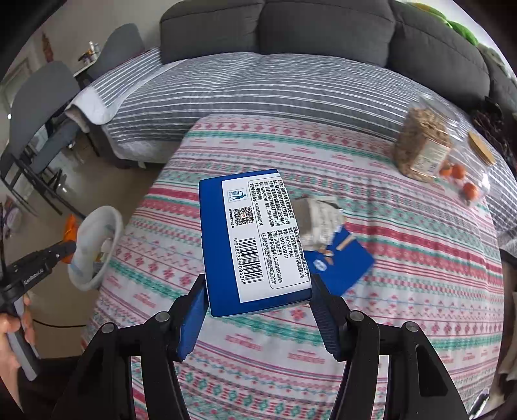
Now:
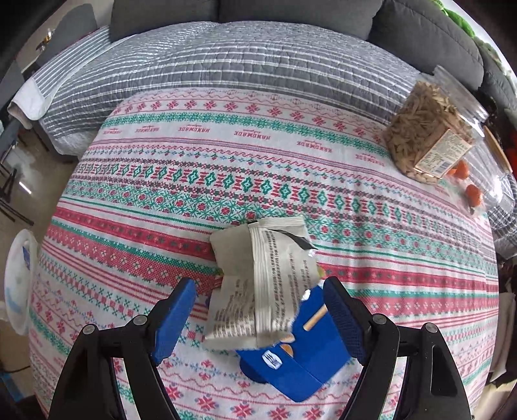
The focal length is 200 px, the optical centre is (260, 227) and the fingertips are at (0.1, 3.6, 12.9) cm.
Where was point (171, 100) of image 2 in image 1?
[244, 124]
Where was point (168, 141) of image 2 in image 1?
[247, 151]
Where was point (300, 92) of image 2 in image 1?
[332, 121]
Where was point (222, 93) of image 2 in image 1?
[280, 121]
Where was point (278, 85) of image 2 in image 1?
[317, 116]
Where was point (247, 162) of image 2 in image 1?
[302, 167]
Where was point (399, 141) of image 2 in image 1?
[400, 152]
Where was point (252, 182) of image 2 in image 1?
[305, 178]
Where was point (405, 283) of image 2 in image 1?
[403, 239]
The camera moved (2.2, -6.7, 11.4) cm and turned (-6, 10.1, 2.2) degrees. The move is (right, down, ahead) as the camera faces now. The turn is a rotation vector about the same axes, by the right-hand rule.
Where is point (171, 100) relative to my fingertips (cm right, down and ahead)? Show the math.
In image 1: (244, 124)
Lens distortion: too large to triangulate
Estimated depth ≈ 22.0 cm
Right of the camera ≈ -12.5 cm
Down from the camera ≈ -17.9 cm
Offset = (right, down, depth) - fingertips = (-12.5, -17.9, 22.0) - (0.1, 3.6, 12.9) = (-12.6, -21.5, 9.1) cm
Would closing now pinch that exact spot? no
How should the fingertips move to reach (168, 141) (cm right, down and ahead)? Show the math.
In image 1: (247, 151)
Lens distortion: too large to triangulate
Estimated depth ≈ 19.7 cm
Right of the camera ≈ -10.5 cm
Down from the camera ≈ -9.8 cm
Offset = (right, down, depth) - fingertips = (-10.5, -9.8, 19.7) - (0.1, 3.6, 12.9) = (-10.6, -13.4, 6.8) cm
Would closing now pinch that exact spot? no
